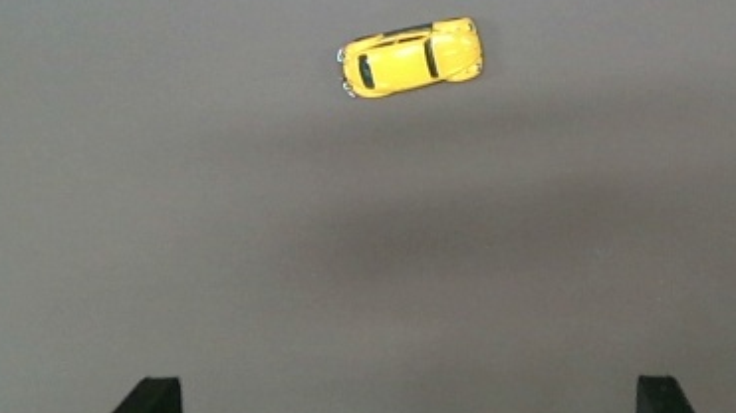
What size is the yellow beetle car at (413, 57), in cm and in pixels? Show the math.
True size ≈ 10.4 cm
Opposite edges: (344, 72), (478, 45)
Size in pixels = √((478 - 344)² + (72 - 45)²) = 137 px
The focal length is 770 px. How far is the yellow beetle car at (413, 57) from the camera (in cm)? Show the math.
Depth = focal length · true size / size in pixels = 770 · 10.4 / 137 = 58.5 cm
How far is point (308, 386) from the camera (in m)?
0.663
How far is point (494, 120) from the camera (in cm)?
61.3
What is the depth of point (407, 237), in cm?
63.4
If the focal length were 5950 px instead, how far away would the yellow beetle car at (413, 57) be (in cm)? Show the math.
Depth = focal length · true size / size in pixels = 5950 · 10.4 / 137 = 451.7 cm
